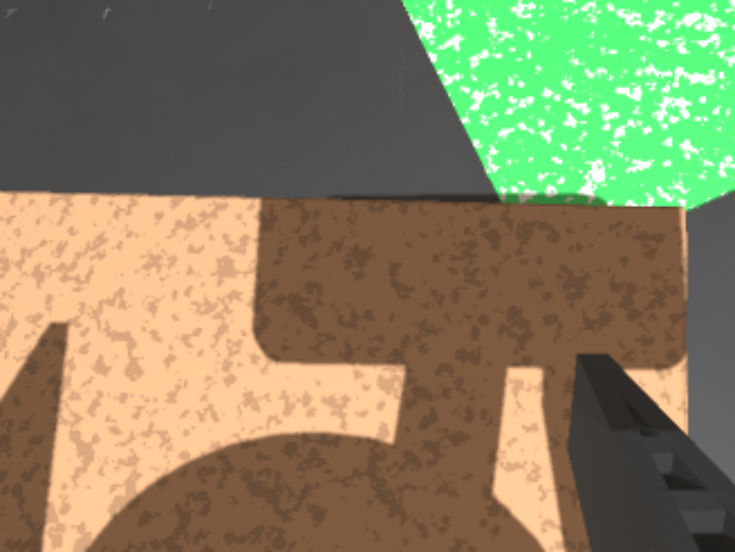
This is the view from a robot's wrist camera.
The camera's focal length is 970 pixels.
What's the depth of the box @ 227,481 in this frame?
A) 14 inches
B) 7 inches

B

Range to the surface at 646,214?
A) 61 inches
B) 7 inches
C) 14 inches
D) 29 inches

B

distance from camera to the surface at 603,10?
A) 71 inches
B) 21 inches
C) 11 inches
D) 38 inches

C

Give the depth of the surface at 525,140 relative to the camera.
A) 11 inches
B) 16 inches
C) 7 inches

A

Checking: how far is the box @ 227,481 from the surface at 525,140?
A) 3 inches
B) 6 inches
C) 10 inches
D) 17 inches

B

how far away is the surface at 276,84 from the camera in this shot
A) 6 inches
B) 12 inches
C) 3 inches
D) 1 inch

B

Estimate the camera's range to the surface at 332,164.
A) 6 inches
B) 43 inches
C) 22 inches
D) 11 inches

D

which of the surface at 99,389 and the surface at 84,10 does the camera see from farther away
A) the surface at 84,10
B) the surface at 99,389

A

